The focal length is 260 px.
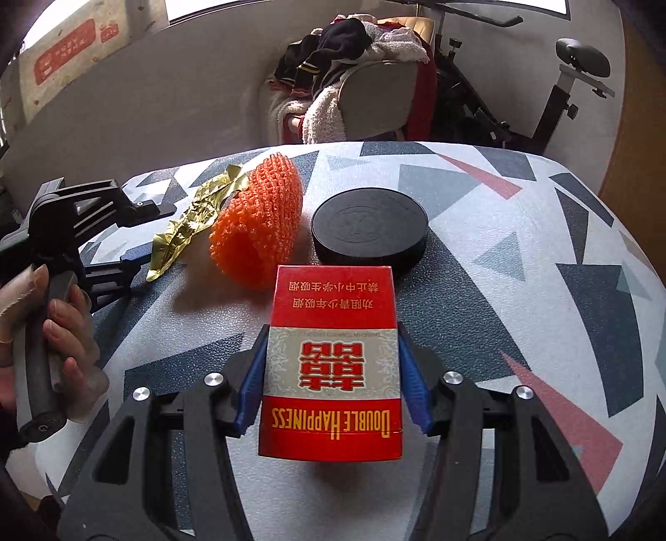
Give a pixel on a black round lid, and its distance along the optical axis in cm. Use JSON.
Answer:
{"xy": [371, 229], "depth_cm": 18.3}

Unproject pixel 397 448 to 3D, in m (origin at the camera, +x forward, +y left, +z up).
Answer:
(0.075, -0.024, -0.067)

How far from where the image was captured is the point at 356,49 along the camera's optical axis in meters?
0.485

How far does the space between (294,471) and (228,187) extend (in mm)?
190

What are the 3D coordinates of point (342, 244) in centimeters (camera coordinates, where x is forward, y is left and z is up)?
(17.6, -0.7, 1.5)

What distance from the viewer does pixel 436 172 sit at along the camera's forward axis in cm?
27.6

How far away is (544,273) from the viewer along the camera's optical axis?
156 mm

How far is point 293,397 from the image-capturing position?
3.47 inches

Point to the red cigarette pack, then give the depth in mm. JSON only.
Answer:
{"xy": [331, 366], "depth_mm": 95}

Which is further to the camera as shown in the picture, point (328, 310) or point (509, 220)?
point (509, 220)

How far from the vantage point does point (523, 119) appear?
0.726 meters

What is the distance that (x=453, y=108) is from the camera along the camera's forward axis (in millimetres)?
803

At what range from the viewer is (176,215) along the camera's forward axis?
285 millimetres

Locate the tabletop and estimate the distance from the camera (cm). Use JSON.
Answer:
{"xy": [520, 258], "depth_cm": 17.0}

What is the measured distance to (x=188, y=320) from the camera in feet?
0.556

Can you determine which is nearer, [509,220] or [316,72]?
[509,220]

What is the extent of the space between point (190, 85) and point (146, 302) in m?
1.026

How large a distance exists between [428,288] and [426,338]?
0.039 metres

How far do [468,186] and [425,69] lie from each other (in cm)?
63.3

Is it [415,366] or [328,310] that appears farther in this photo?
[328,310]

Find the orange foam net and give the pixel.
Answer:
(258,233)
